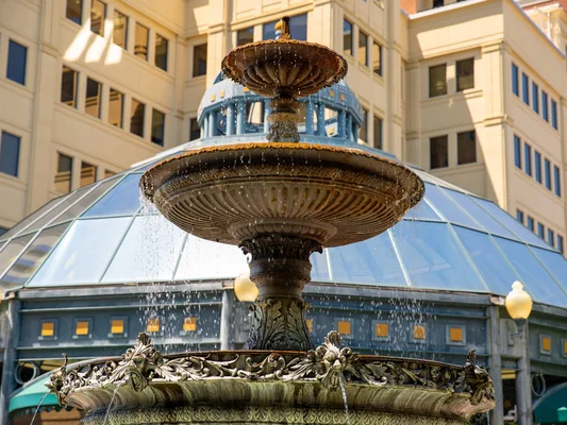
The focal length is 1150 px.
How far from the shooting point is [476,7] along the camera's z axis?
45194 mm

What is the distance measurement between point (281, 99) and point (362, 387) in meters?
3.45

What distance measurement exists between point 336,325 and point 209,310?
2085mm

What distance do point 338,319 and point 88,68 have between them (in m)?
21.5

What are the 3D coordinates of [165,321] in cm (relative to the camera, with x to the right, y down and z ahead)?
(-192, 177, 1868)

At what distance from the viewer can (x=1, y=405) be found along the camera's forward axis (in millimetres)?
18968

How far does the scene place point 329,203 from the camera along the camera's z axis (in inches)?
413

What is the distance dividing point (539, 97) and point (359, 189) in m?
39.0

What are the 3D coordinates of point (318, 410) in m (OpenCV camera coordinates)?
(0.29, 1.62, 9.37)

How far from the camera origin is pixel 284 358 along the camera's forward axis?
9.30 m

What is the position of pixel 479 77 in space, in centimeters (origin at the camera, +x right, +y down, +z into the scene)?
(758, -525, 4448)

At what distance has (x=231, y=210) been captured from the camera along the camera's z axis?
34.8 ft

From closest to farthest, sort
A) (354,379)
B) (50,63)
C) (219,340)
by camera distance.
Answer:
1. (354,379)
2. (219,340)
3. (50,63)

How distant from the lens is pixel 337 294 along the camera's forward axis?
18.7 meters

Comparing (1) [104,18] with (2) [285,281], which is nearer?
(2) [285,281]

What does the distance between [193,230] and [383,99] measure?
31790 millimetres

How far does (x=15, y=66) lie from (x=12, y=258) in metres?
15.1

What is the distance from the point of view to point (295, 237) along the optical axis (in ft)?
35.5

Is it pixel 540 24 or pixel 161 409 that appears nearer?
pixel 161 409

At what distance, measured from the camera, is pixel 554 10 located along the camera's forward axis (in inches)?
2010

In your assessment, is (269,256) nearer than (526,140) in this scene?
Yes

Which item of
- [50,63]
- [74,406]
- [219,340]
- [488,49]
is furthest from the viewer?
[488,49]

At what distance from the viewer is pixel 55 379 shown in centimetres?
1037
